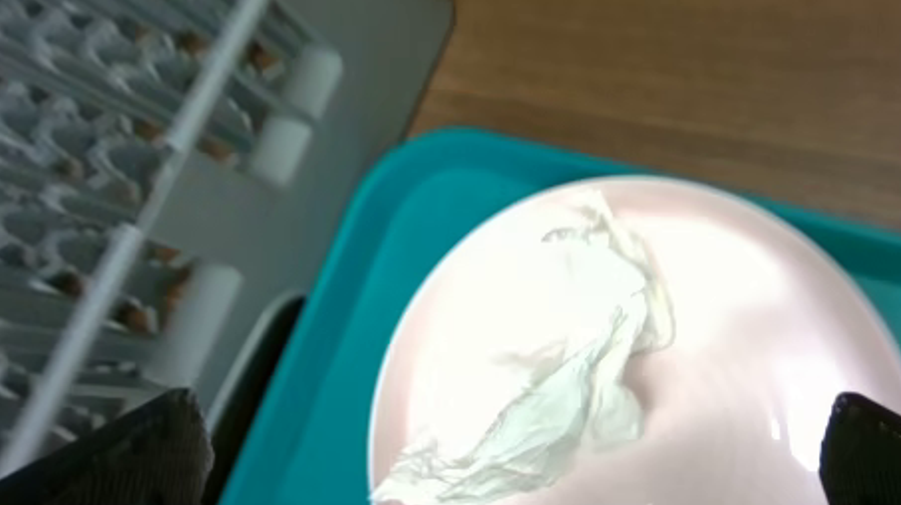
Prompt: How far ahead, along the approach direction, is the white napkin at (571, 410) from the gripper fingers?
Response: about 109 millimeters

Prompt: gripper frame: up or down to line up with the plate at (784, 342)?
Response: down

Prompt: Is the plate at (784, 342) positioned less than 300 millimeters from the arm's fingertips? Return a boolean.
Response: true

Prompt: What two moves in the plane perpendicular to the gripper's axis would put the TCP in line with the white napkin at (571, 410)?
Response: right: 21 millimeters / down: 100 millimeters

